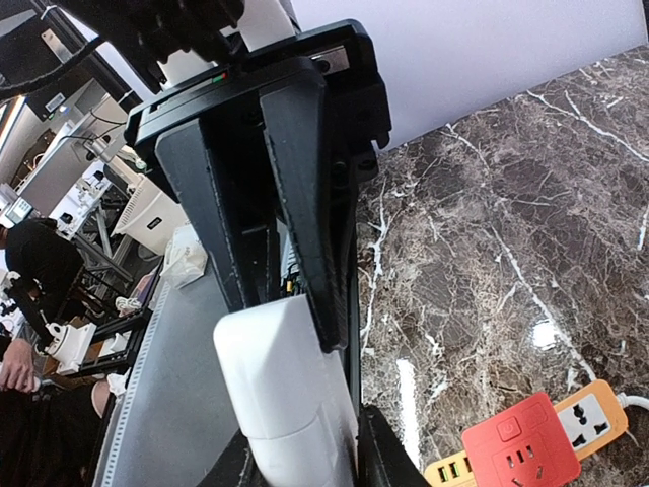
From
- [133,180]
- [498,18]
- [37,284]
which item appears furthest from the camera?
[37,284]

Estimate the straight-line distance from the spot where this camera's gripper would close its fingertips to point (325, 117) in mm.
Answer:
89

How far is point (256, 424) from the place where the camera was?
6.0cm

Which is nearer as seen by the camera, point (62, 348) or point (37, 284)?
point (62, 348)

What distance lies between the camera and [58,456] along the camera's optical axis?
59.2 centimetres

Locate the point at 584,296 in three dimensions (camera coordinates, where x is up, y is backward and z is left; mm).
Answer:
(-49, -255, -252)

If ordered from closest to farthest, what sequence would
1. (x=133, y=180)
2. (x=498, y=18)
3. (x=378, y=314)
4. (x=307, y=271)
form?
(x=307, y=271), (x=378, y=314), (x=498, y=18), (x=133, y=180)

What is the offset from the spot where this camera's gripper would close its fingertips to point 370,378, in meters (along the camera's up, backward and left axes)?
(-0.087, -0.246, -0.057)

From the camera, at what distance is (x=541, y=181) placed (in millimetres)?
364

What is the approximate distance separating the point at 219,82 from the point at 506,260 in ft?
1.096

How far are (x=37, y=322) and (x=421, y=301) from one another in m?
0.915

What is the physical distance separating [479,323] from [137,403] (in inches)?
22.62

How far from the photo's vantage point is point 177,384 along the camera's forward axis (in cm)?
50.5

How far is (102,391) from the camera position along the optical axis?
65.8 cm

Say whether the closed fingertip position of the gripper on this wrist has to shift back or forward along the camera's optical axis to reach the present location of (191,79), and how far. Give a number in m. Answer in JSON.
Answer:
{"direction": "forward", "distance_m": 0.025}

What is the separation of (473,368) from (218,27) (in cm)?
31.8

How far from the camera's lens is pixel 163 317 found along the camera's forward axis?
67.2 centimetres

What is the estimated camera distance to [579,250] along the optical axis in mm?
284

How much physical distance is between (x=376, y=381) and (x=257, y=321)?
0.304 meters

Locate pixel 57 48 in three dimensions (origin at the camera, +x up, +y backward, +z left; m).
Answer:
(0.439, -0.543, 0.577)

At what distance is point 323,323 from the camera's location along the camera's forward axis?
92 mm

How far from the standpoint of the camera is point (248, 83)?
10.4cm

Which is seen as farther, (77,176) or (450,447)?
(77,176)

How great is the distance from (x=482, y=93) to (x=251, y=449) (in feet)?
2.075

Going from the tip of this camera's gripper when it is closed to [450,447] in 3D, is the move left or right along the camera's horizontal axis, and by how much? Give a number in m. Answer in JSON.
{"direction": "right", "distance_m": 0.116}

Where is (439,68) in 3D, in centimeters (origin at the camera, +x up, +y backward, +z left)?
(29.8, -51.3, -21.1)

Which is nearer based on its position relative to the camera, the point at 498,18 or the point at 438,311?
the point at 438,311
